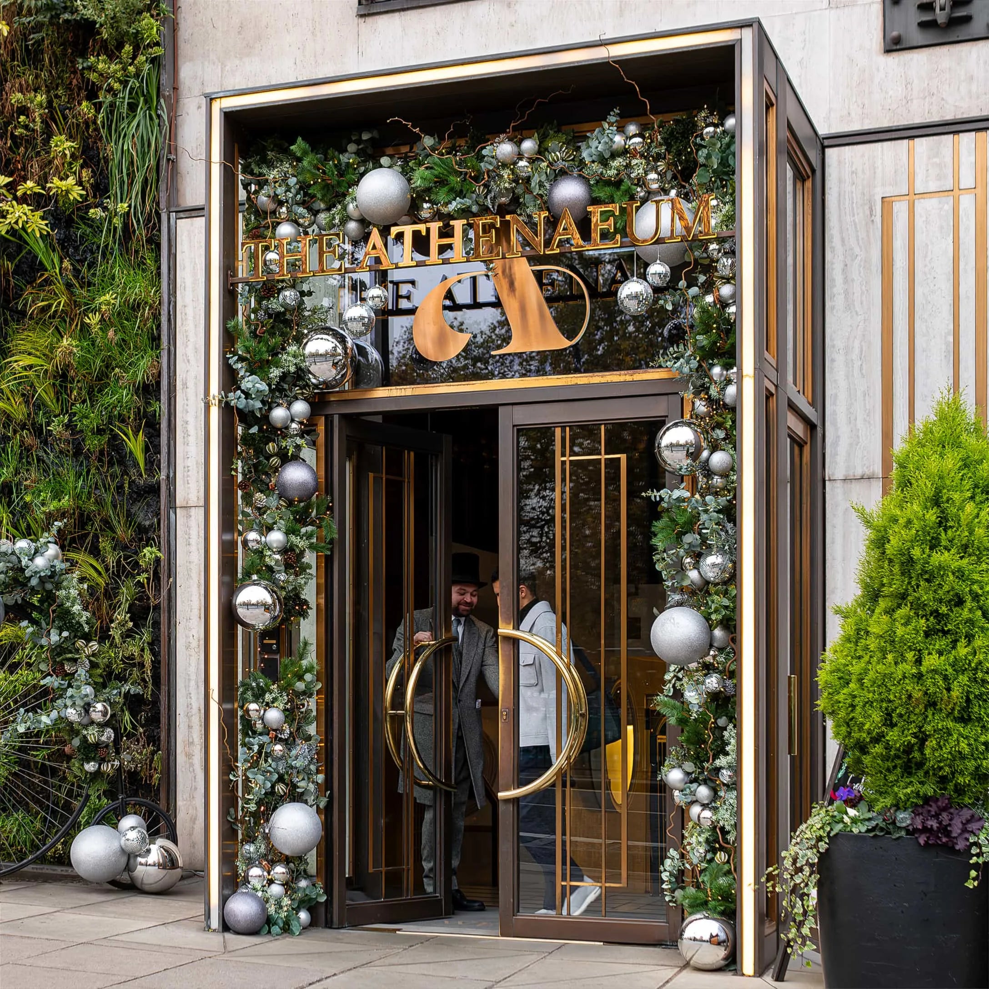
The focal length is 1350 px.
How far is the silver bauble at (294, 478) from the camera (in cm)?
637.5
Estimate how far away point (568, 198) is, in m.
6.020
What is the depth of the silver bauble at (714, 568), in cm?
559.8
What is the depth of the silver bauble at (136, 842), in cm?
695.7
